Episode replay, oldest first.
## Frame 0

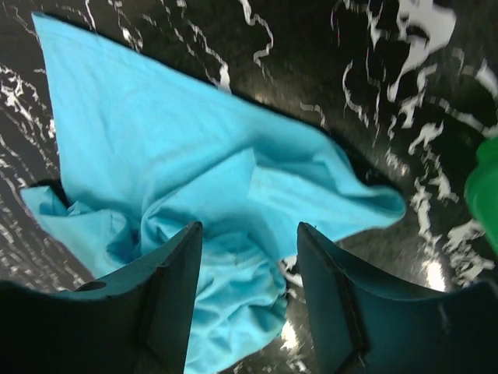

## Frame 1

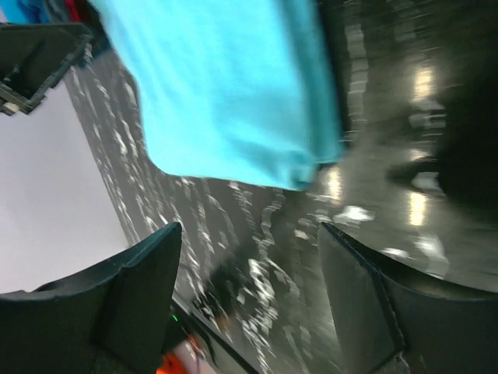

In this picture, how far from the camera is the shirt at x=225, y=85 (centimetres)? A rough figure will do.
Approximately 17 cm.

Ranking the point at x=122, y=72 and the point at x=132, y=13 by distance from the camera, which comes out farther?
The point at x=122, y=72.

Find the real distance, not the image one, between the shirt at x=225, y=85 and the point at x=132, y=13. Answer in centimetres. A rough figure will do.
Approximately 11 cm.

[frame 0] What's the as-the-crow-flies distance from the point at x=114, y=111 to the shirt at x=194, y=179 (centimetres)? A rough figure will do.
Approximately 9 cm.

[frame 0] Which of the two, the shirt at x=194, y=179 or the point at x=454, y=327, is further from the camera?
The shirt at x=194, y=179.

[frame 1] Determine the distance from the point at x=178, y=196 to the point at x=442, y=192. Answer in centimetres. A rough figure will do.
Approximately 30 cm.

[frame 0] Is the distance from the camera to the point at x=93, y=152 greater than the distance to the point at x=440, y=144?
Yes.

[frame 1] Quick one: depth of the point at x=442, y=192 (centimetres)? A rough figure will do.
Approximately 14 cm.

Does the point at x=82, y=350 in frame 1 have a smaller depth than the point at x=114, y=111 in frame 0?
Yes.

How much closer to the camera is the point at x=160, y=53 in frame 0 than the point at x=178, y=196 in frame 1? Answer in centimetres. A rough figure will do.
16 cm.

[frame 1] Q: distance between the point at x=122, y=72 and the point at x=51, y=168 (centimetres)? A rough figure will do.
Approximately 41 cm.

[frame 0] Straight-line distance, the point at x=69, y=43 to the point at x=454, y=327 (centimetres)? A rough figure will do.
Approximately 30 cm.

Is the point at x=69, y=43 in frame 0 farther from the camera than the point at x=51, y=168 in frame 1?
No.

